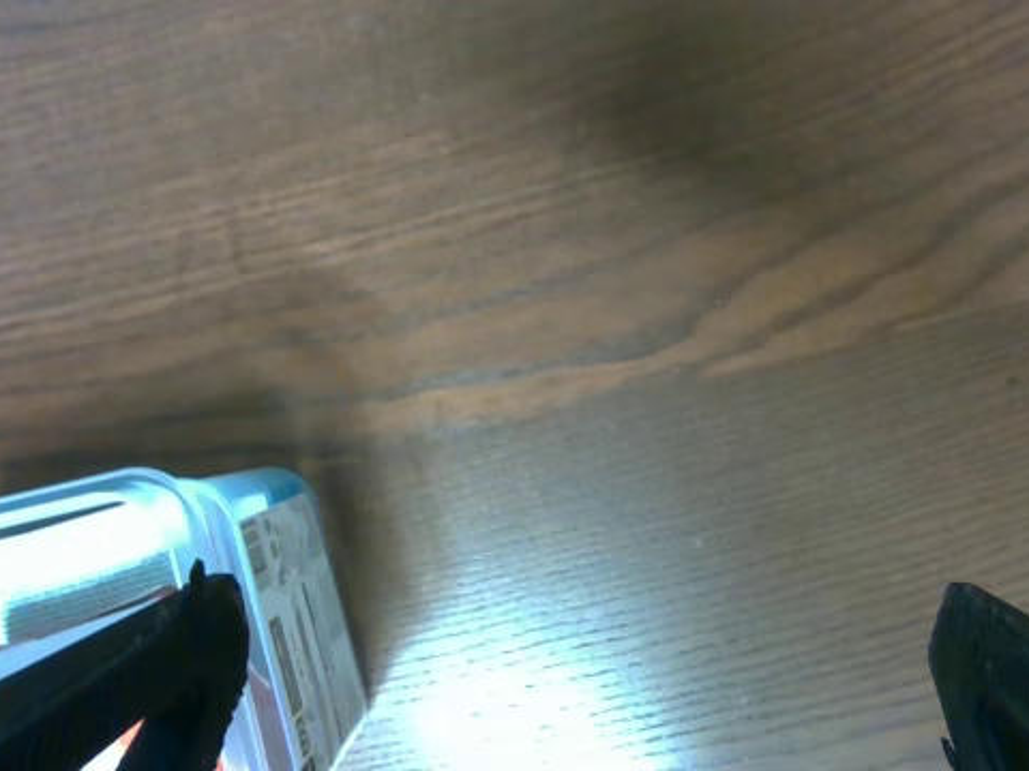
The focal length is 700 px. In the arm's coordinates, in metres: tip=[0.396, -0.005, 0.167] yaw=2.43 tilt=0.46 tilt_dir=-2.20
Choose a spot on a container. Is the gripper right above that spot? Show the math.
Container: pixel (39, 557)
Spot straight below the gripper: (609, 487)
Error right in the picture: about -0.179 m
Error up in the picture: about -0.018 m
Picture right, in the arm's axes = (cos(yaw), sin(yaw)) = (cos(2.43), sin(2.43)) = (-0.757, 0.653)
Picture up, in the arm's axes = (-sin(yaw), cos(yaw)) = (-0.653, -0.757)
Move = error right * picture right + error up * picture up = -0.179 * (-0.757, 0.653) + (-0.018) * (-0.653, -0.757) = (0.147, -0.103) m
New position = tip + move = (0.396, -0.005) + (0.147, -0.103) = (0.543, -0.108) m
Distance to move = sqrt(0.147^2 + (-0.103)^2) = 0.179 m
Lined up (within 0.02 m)? 0.179 >= 0.02, so no
